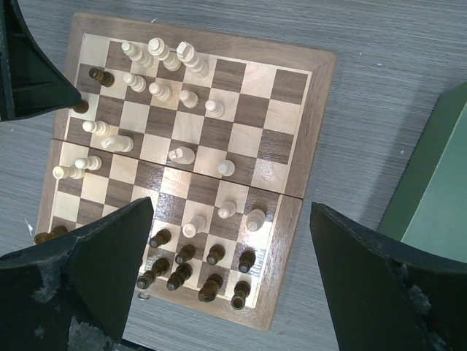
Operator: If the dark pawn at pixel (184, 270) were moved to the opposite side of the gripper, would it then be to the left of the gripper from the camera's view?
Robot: No.
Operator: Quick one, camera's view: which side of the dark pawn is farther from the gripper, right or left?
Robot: Left.
